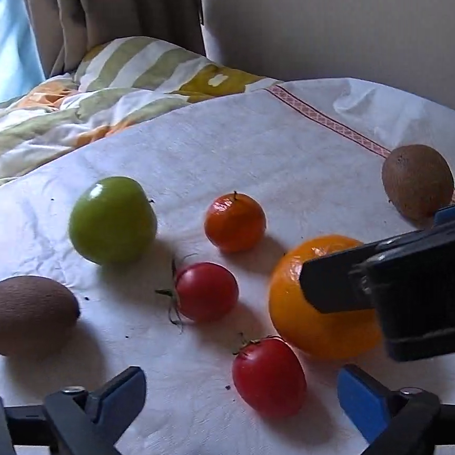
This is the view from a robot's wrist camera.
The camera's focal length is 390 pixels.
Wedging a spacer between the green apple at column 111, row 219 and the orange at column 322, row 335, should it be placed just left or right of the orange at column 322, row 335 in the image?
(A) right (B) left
B
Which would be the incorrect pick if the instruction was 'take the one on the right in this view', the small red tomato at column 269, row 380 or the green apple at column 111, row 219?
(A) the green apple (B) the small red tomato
A
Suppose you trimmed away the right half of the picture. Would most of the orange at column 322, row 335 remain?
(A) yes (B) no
B
